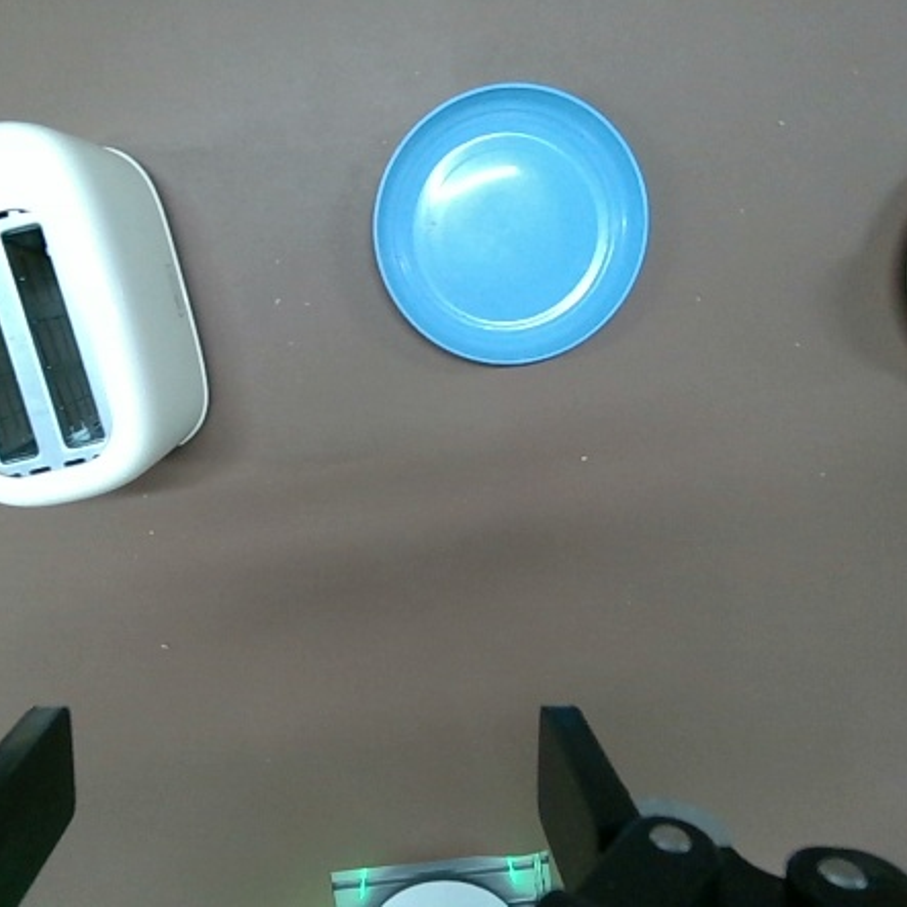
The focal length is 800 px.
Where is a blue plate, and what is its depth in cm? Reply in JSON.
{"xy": [512, 199], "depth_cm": 58.5}
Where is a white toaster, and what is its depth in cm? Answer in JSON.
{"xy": [35, 277], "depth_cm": 47.5}
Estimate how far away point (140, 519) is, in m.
0.65
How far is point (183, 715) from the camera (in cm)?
68.0
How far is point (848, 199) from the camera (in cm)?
58.7
